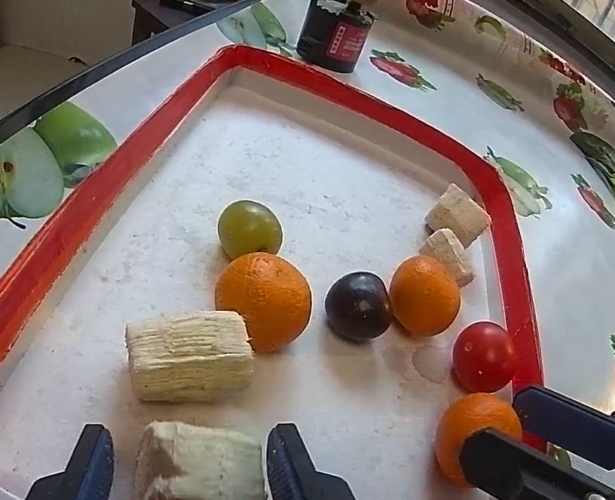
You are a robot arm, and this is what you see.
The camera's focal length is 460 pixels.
| greater camera distance (the spot at pixel (21, 48), the spot at pixel (74, 498)) | spot at pixel (21, 48) |
| camera range to the spot at pixel (247, 82) (centimetres) | 30.2 |
| the spot at pixel (96, 395) depth from viewpoint (centimetres) | 13.1 |
| the spot at pixel (5, 339)-the spot at pixel (344, 173) closer to camera | spot at pixel (5, 339) |
| measured depth of the spot at pixel (46, 237) (centimetres) | 13.0 |
